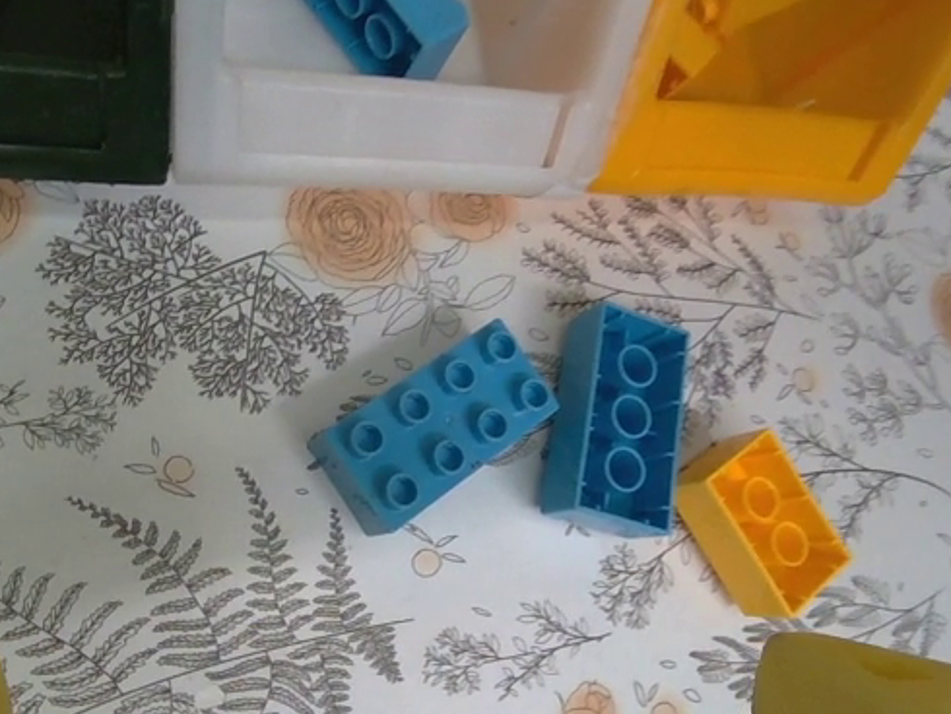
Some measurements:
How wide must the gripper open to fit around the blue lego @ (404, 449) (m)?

0.031 m.

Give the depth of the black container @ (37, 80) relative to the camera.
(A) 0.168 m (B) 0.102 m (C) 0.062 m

(A)

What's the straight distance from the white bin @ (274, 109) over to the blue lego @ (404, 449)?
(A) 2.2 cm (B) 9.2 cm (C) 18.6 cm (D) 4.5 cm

(B)

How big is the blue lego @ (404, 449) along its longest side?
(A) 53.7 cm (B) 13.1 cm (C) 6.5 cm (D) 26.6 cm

(C)

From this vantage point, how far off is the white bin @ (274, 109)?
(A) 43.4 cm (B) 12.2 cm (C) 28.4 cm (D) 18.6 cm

(D)

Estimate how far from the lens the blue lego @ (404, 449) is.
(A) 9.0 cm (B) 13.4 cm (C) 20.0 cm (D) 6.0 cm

(C)

